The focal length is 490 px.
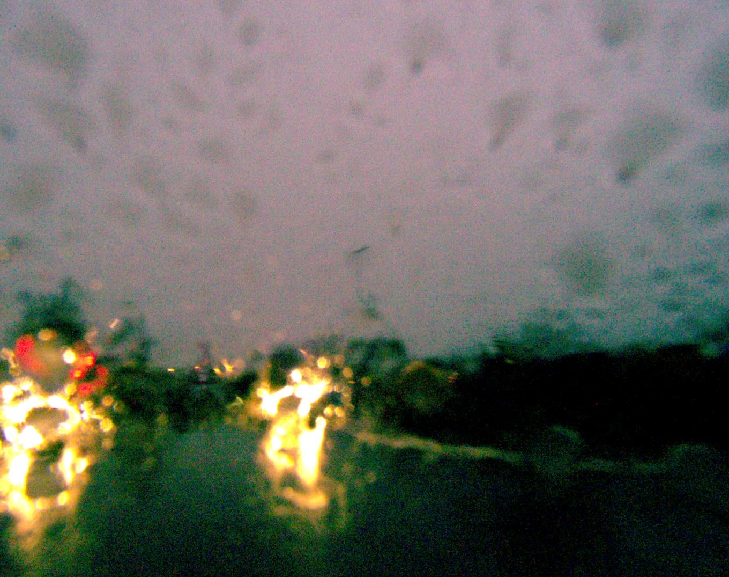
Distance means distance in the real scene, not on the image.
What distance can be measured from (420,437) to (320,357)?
32.6 meters

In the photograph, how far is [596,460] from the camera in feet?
26.6

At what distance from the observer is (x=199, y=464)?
28.2 ft

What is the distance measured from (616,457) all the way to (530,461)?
4.56ft

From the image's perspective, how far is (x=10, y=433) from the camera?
11.4 m

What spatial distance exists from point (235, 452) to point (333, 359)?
32274mm

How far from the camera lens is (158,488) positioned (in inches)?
265

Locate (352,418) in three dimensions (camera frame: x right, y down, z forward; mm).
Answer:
(-502, 5117, 19025)

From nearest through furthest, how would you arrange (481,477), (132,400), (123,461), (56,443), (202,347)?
(481,477)
(123,461)
(56,443)
(132,400)
(202,347)

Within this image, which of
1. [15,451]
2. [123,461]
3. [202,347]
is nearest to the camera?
[123,461]

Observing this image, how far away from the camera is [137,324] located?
26.5 meters

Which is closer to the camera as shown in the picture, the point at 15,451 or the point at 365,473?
the point at 365,473

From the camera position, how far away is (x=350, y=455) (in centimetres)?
963

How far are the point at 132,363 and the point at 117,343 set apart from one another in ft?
5.60

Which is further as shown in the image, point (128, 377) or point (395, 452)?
point (128, 377)

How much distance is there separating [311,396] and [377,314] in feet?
39.3

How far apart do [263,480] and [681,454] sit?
628cm

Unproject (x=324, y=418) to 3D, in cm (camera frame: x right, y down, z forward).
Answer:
(-145, 448, 1650)

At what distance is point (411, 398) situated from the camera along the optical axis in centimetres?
1250

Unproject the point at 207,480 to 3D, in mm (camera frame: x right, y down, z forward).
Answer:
(-2544, 3047, 7249)

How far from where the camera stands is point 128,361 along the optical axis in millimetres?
25927

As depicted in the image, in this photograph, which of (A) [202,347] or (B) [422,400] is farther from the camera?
(A) [202,347]

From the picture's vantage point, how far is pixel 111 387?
27.9 meters
